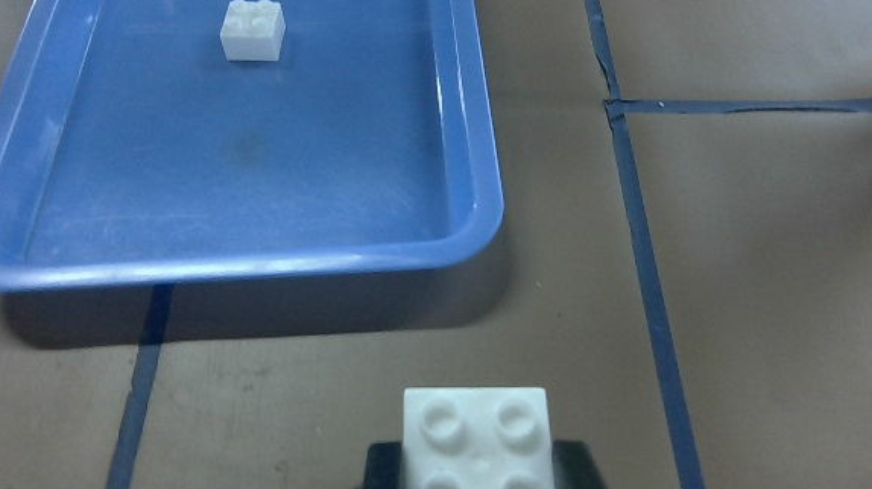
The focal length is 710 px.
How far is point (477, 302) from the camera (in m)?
0.338
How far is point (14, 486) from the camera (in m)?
0.292
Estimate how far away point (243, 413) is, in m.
0.309
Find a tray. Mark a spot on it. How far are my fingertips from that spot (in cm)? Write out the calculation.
Where the fingertips would meet: at (477, 486), depth ≈ 16.0 cm
Tray: at (140, 157), depth ≈ 39.2 cm
Forward = object depth - fingertip depth = 39.2 - 16.0 = 23.2 cm
Right of the fingertips ≈ -17.0 cm
Down from the fingertips ≈ -9.9 cm
Total distance = √(forward² + right² + down²) = √(23.2² + (-17.0)² + (-9.9)²) = 30.4 cm
